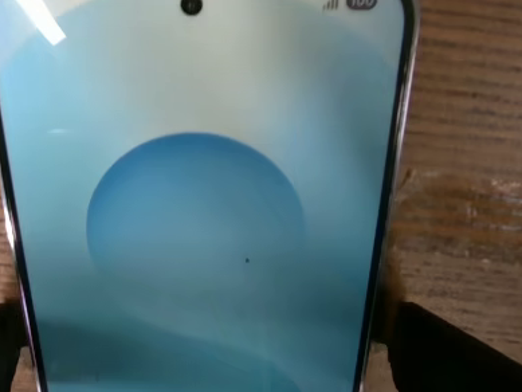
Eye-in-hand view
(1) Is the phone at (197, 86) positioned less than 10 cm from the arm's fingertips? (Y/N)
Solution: Y
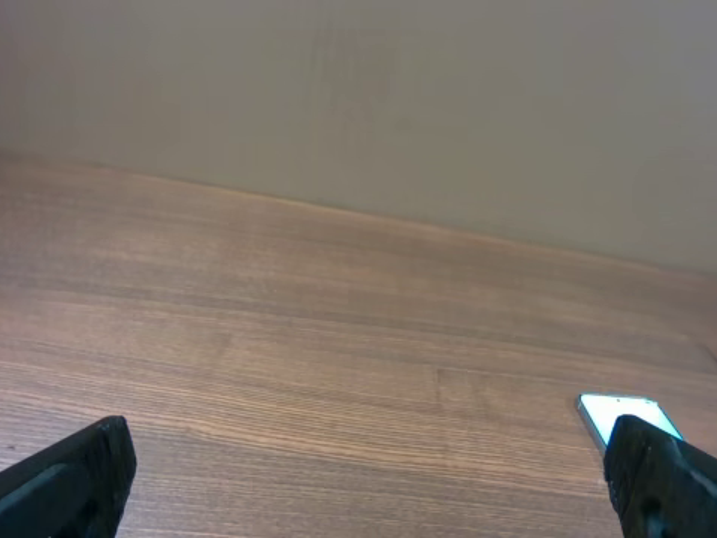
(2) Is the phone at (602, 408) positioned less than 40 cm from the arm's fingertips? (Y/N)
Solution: Y
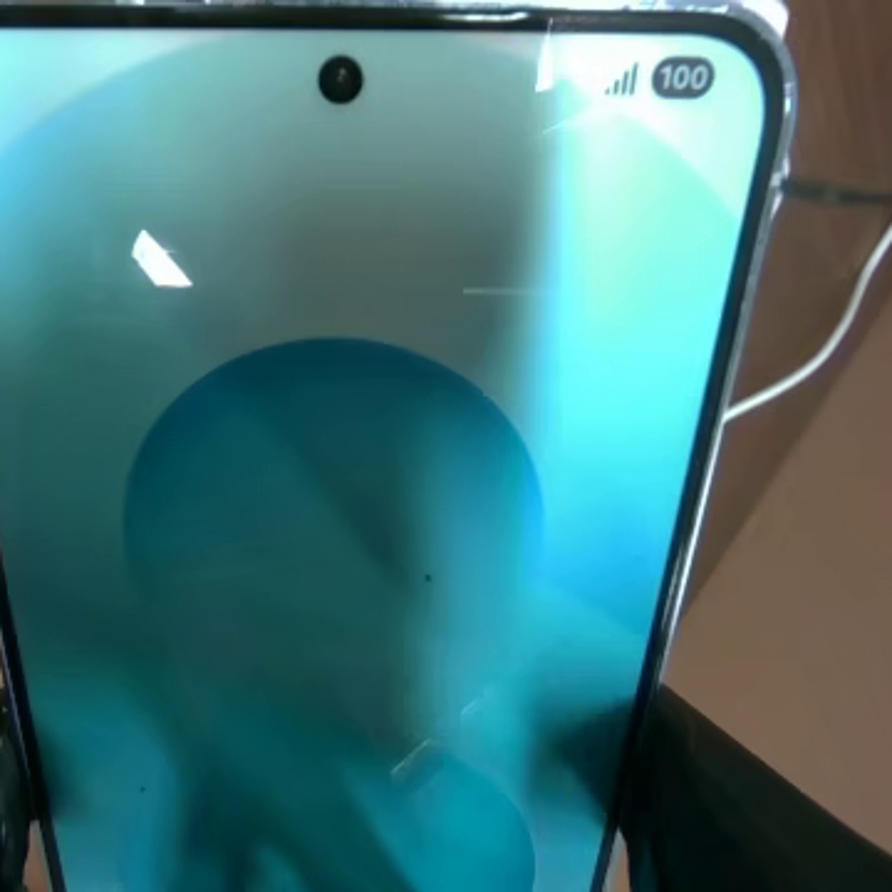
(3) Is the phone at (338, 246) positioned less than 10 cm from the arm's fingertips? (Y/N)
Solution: Y
